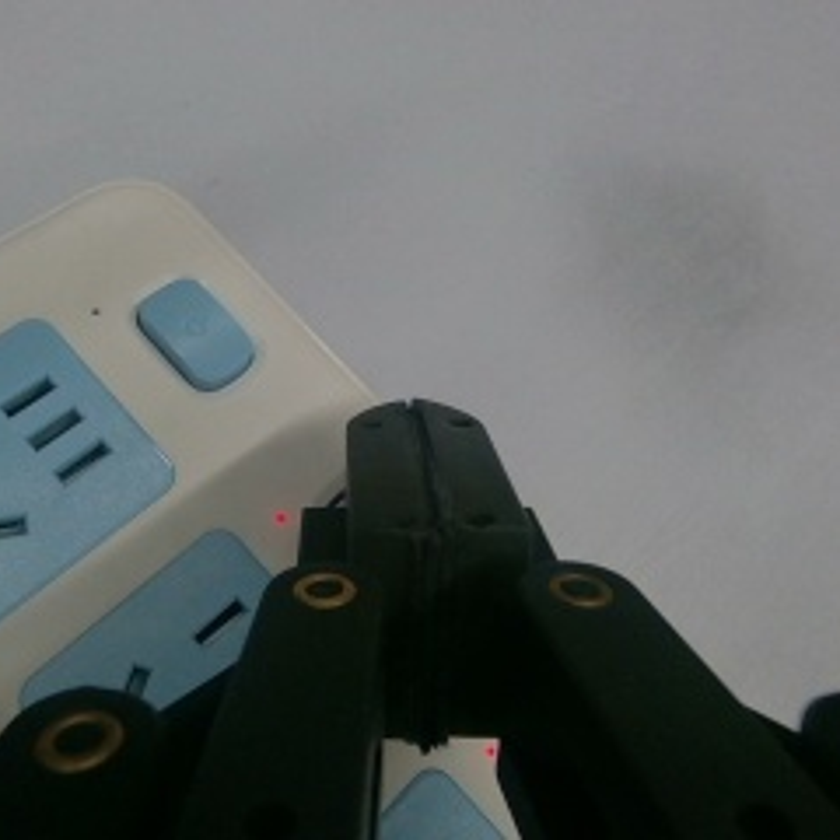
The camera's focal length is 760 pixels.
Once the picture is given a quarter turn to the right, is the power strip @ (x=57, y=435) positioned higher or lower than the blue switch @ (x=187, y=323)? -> Higher
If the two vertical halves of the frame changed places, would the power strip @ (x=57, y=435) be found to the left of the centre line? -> No
